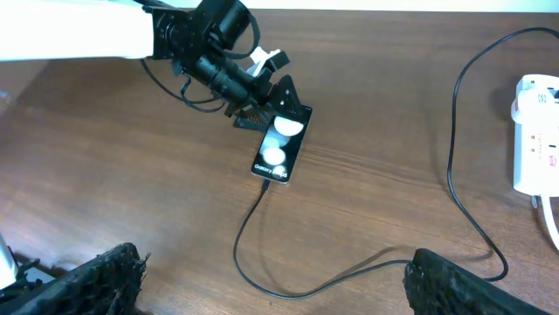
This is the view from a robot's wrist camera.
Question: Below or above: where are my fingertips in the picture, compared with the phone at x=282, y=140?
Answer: below

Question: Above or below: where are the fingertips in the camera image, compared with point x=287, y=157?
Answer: below

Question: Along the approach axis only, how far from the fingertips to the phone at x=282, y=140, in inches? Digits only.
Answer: 16.8

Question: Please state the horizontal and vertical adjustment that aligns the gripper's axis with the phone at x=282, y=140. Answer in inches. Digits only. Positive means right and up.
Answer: [0.3, -4.8]

